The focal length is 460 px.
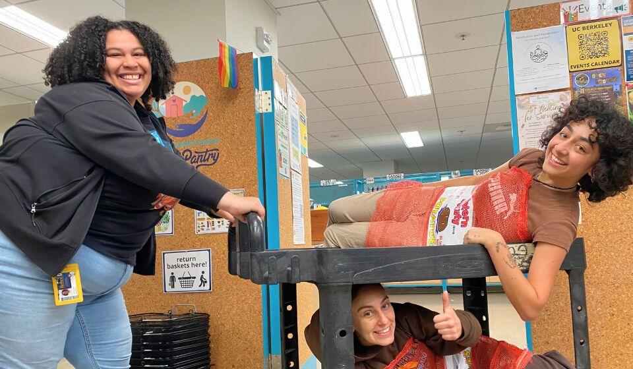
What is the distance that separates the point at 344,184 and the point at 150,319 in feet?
18.1

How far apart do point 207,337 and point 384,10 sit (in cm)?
301

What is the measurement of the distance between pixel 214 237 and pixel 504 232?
165 cm

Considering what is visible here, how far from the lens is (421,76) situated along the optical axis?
18.7 feet

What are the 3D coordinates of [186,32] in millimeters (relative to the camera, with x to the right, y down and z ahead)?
(-908, -1059, 3180)

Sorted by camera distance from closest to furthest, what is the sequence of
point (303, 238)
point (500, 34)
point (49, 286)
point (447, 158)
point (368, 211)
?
point (49, 286), point (368, 211), point (303, 238), point (500, 34), point (447, 158)

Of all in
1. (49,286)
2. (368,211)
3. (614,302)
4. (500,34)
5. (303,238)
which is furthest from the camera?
(500,34)

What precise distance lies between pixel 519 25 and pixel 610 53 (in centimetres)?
40

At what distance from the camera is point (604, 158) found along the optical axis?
41.9 inches

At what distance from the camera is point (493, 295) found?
20.4ft

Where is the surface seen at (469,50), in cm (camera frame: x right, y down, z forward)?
(167, -147, 498)

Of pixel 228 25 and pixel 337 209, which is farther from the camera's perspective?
pixel 228 25

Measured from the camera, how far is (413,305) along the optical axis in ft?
3.64

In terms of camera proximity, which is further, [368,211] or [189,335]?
[189,335]

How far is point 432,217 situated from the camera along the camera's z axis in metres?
1.09

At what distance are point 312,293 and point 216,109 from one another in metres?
1.31

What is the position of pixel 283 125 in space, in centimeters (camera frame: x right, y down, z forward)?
(-18, -33, 258)

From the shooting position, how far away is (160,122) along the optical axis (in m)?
1.38

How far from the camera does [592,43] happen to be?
6.66 feet

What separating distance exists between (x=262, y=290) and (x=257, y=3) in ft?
7.78

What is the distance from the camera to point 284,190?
99.0 inches

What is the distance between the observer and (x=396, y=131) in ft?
28.5

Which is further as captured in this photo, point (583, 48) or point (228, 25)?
point (228, 25)
